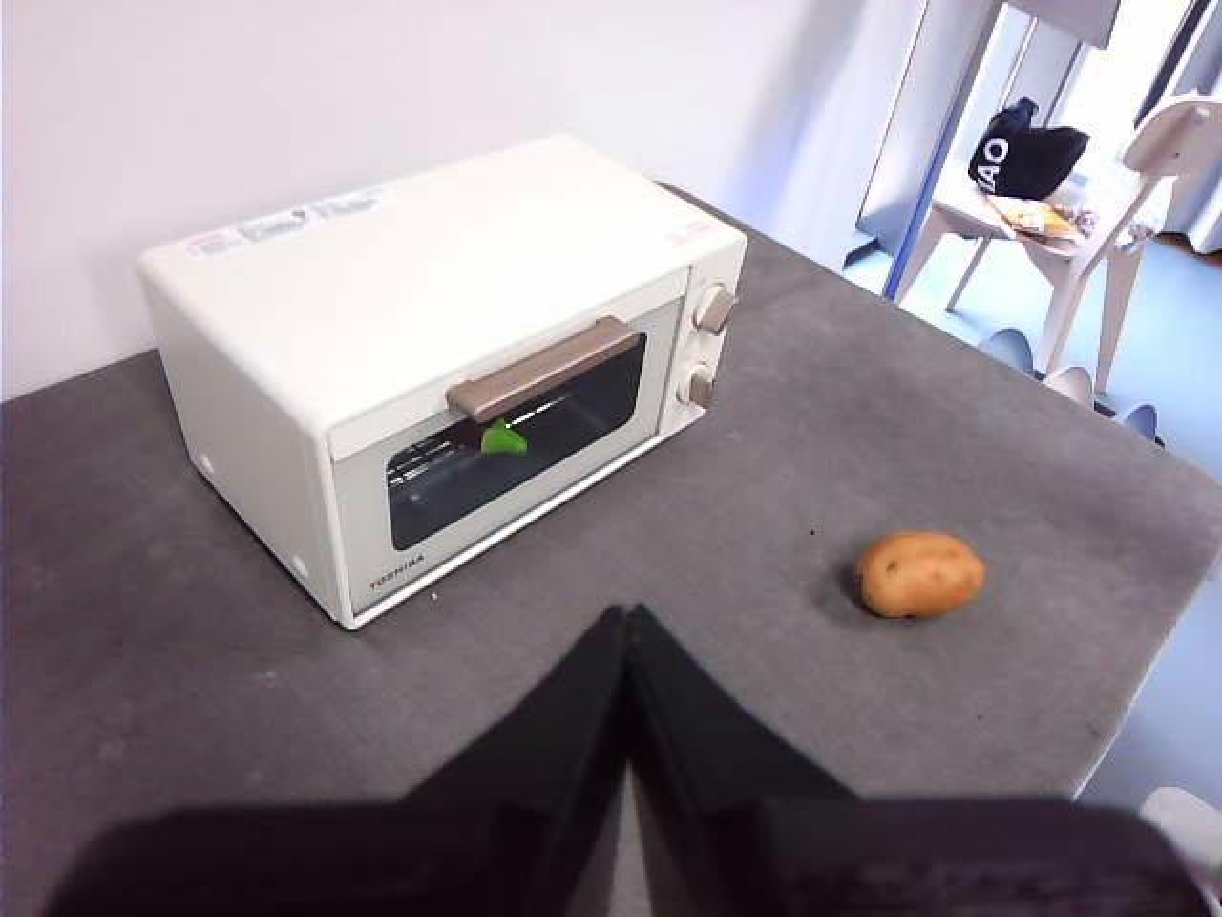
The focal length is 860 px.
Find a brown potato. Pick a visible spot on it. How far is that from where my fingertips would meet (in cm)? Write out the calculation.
Where the fingertips would meet: at (632, 667), depth ≈ 12.3 cm
Brown potato: at (919, 574), depth ≈ 62.0 cm
Ahead = object depth - fingertip depth = 62.0 - 12.3 = 49.7 cm
Right of the fingertips ≈ 20.9 cm
Down from the fingertips ≈ 5.2 cm
Total distance = √(ahead² + right² + down²) = √(49.7² + 20.9² + 5.2²) = 54.2 cm
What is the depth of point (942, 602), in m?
0.63
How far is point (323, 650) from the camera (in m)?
0.58
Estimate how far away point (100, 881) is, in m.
0.05
